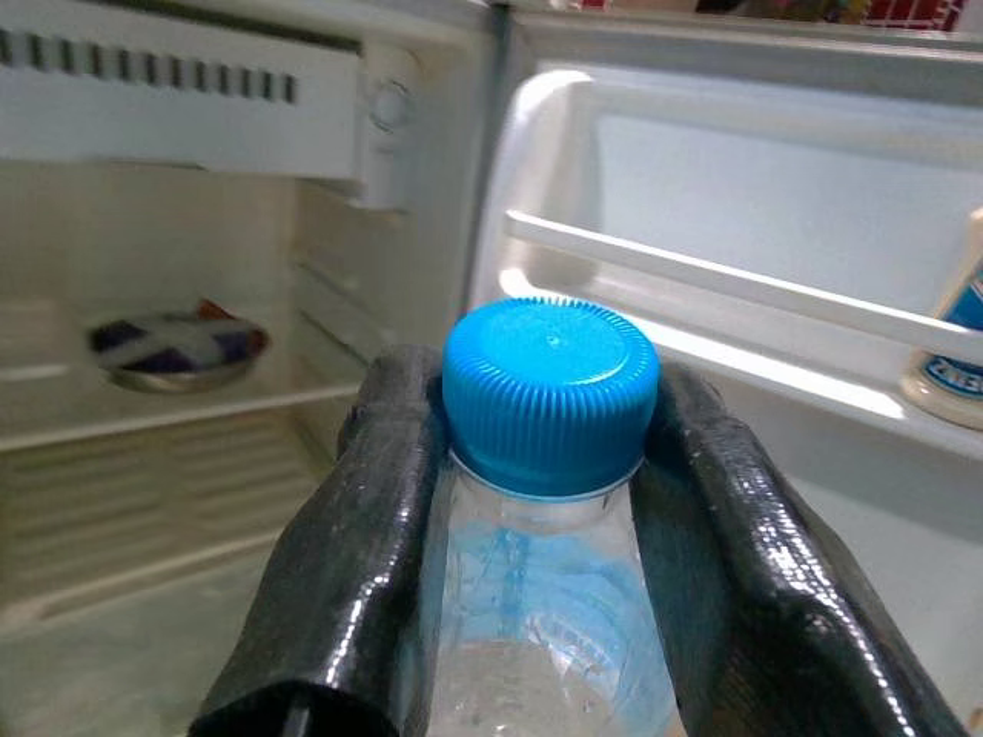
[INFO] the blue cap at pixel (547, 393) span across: 28 millimeters
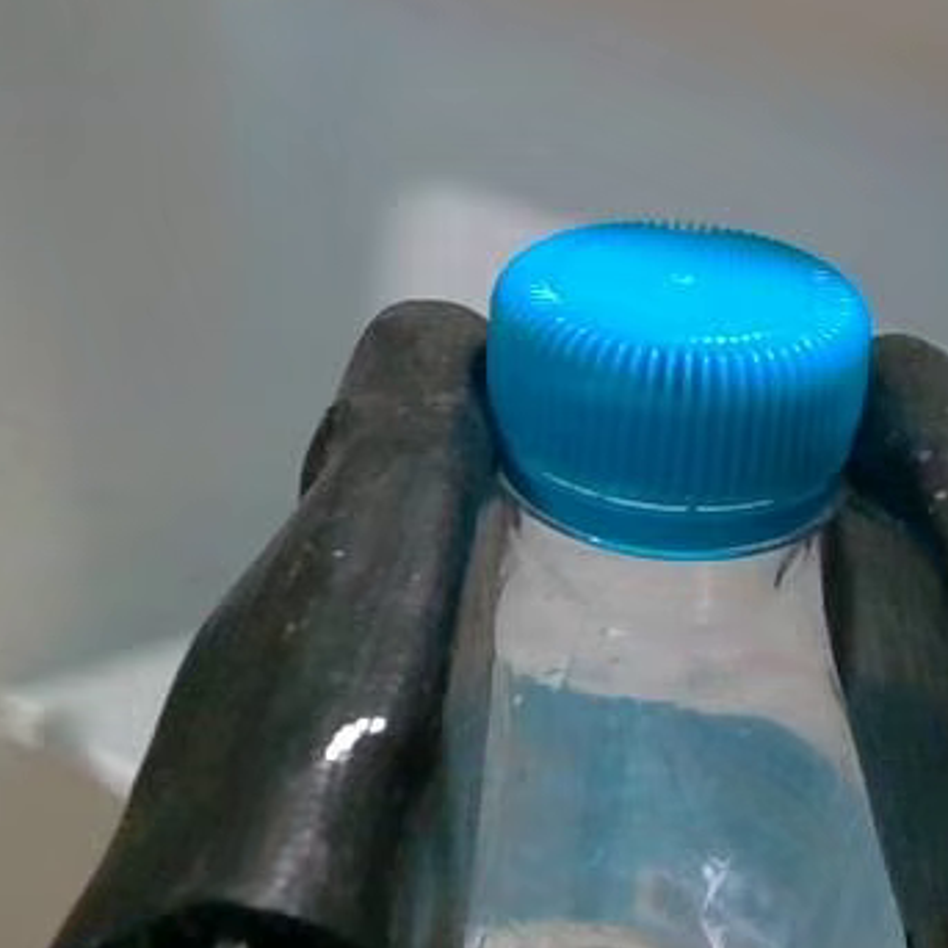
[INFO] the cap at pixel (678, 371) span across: 27 millimeters
